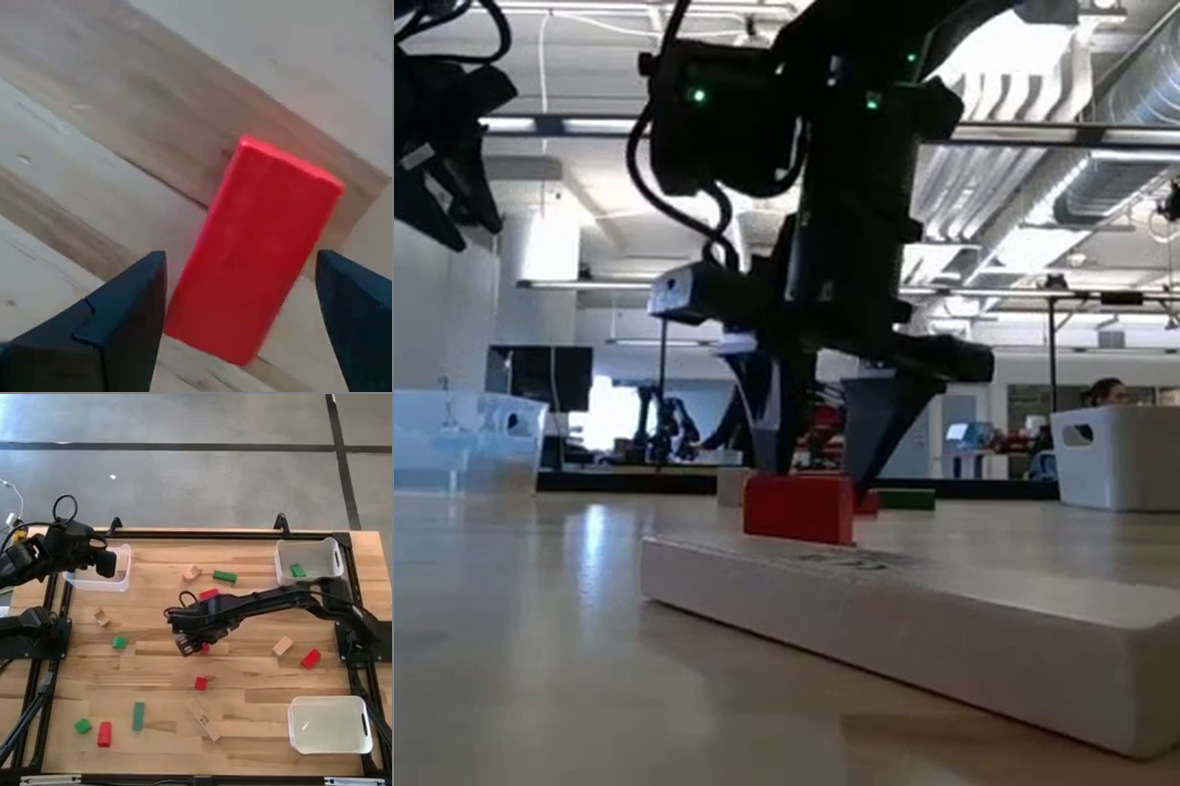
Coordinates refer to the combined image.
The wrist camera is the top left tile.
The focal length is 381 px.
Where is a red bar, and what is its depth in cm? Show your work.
Position in the image: (255, 247)
Opposite edges: (205, 352), (295, 156)
Size in the image = √((295 - 205)² + (352 - 156)²) = 216 px
Physical size ≈ 6.1 cm
Distance = focal length · physical size / size in the image = 381 · 6.1 / 216 = 10.8 cm
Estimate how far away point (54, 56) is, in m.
0.126
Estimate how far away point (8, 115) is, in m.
0.132
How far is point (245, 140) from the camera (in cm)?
9.8
